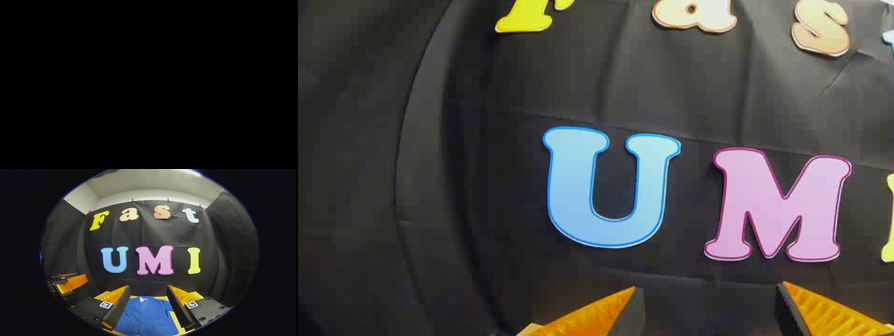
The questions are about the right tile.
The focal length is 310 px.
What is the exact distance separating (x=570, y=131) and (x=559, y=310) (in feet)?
1.760

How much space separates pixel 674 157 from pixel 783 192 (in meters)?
0.271

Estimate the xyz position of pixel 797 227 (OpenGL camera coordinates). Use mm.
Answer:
(452, -166, -570)

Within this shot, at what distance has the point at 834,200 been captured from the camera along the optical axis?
53.5 cm

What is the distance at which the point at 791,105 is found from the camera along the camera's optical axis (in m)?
0.577

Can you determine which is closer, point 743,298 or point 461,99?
point 743,298

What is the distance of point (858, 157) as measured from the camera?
51.6 cm

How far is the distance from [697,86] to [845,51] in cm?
43.0

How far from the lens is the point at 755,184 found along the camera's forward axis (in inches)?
23.50

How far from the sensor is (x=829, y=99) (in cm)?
54.3

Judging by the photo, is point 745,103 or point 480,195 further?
point 480,195

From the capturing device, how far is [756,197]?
596 millimetres

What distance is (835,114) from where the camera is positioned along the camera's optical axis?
53.8 cm

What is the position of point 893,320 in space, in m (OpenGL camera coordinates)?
(0.812, -0.566, -0.453)

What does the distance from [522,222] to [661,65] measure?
0.559 meters

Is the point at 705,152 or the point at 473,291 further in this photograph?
the point at 473,291

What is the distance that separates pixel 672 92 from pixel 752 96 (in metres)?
0.189

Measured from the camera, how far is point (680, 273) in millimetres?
650

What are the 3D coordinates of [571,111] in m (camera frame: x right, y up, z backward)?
(-0.065, 0.154, -0.730)

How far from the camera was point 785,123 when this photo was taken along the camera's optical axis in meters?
0.581

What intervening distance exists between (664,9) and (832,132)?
556 millimetres
